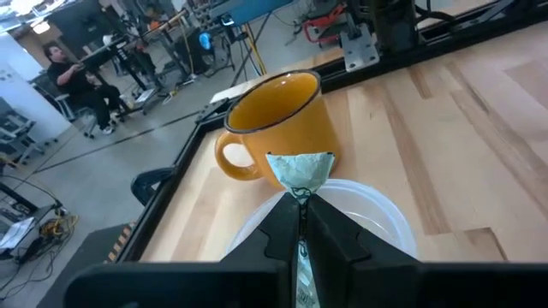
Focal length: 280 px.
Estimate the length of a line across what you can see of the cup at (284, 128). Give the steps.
Actual span ≈ 13.1 cm
Edge pixels: (215, 149), (328, 116)
Span in the image = √((328 − 215)² + (149 − 116)²) = 118 px
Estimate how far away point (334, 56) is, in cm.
52.9
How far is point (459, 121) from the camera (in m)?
0.283
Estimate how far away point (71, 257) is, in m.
2.065
